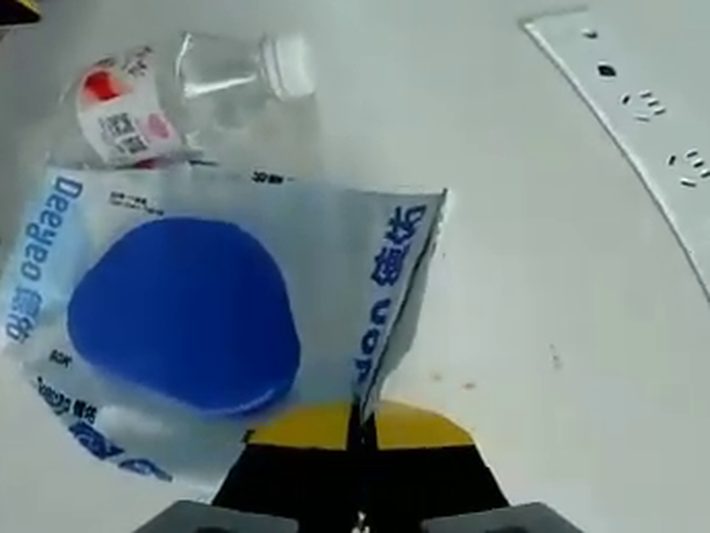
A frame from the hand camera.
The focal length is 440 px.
- sensor-to-blue-and-white packet located at <208, 313> distance: 15.7 cm.
- pixel of the bottle: <173, 99>
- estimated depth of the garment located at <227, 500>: Not visible.
